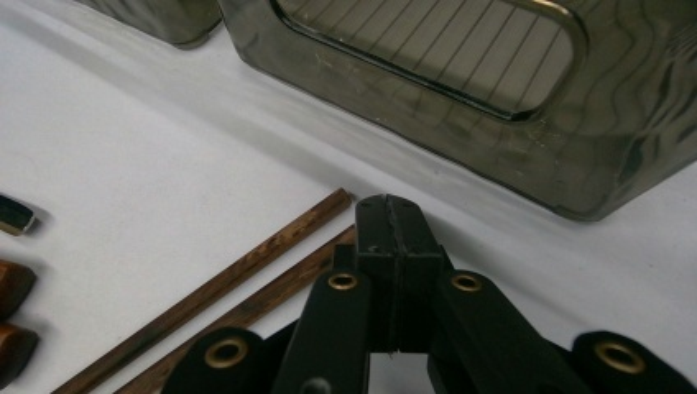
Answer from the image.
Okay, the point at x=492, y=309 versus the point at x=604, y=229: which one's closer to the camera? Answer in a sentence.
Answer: It looks like the point at x=492, y=309 is nearer.
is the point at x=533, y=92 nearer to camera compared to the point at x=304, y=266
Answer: No.
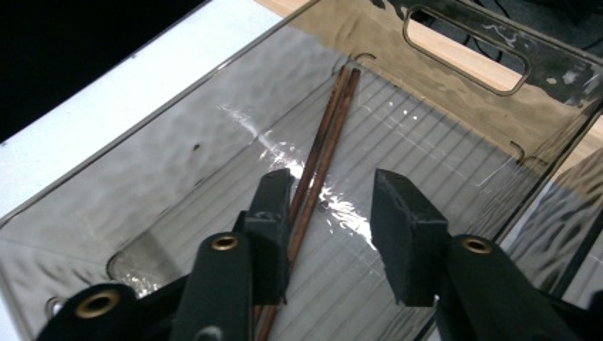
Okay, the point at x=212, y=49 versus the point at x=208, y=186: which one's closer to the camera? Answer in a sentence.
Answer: It looks like the point at x=208, y=186 is nearer.
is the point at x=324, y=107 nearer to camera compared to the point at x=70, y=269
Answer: No.
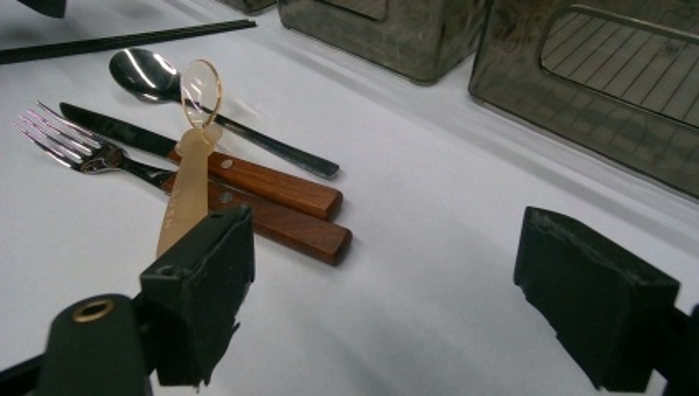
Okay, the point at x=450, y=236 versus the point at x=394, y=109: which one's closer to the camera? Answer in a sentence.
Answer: It looks like the point at x=450, y=236 is nearer.
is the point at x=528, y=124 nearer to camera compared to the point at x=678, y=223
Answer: No.
